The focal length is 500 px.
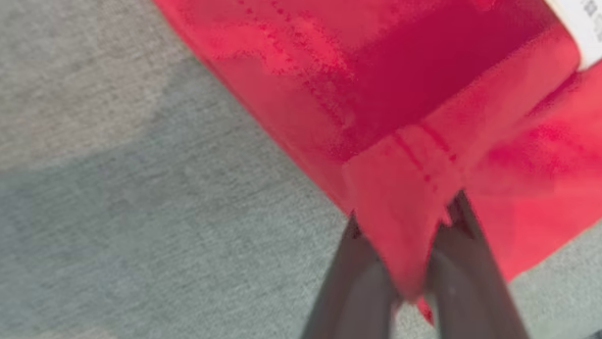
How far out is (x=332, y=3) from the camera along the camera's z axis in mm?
110

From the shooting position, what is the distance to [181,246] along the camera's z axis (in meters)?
0.142

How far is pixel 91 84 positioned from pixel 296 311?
0.282 ft

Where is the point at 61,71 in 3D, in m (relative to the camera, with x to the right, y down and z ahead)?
(-0.050, -0.021, 0.118)

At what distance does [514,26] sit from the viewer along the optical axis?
11.2 centimetres

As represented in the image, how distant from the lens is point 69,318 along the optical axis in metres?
0.148

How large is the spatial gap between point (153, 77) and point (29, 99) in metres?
0.025

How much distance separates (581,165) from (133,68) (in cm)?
11.5

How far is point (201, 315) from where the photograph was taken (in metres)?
0.155

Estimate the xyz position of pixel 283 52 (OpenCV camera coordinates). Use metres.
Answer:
(-0.004, -0.026, 0.114)

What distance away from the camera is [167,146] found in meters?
0.128

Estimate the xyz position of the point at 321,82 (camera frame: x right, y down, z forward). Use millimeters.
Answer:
(5, -20, 116)

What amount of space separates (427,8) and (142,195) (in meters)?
0.082

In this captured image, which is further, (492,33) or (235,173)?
(235,173)

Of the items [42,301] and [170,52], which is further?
[42,301]

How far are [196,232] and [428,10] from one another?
0.267ft

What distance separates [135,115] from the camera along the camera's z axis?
0.124m

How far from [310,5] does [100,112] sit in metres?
0.052

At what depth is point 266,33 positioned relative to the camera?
11.2 cm

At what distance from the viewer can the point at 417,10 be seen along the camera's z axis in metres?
0.111

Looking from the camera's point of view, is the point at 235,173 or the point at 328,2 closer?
the point at 328,2
